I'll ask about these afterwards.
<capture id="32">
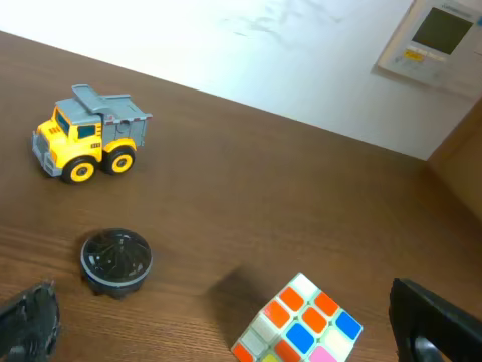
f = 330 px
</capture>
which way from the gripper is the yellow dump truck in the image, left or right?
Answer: Left.
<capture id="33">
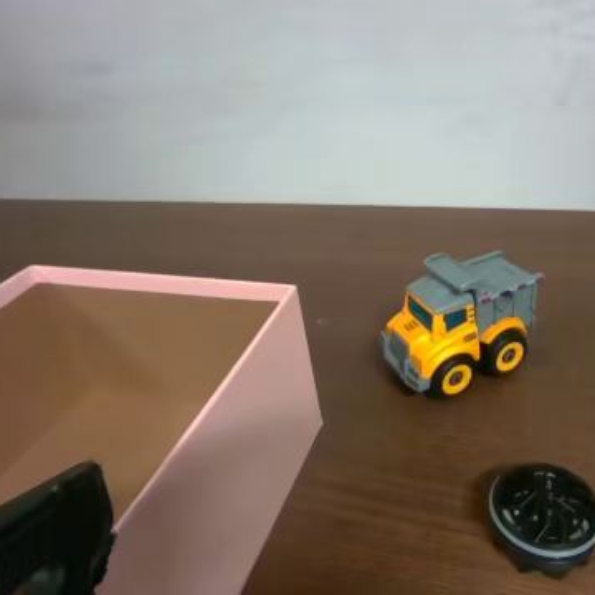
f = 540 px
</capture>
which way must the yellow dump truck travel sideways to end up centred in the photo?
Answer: Left.
